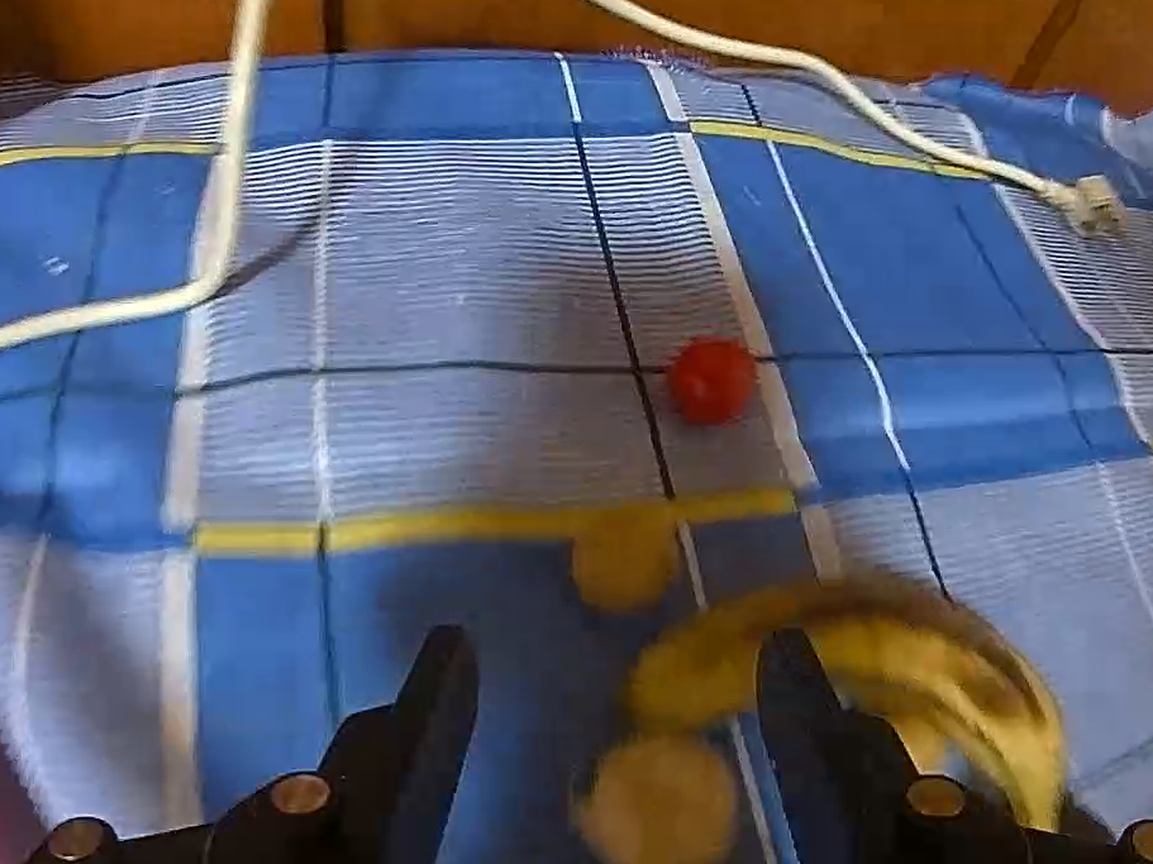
[request] What's the minimum gripper opening that fits around the red tomato at [715, 372], in mm?
[reply] ~25mm
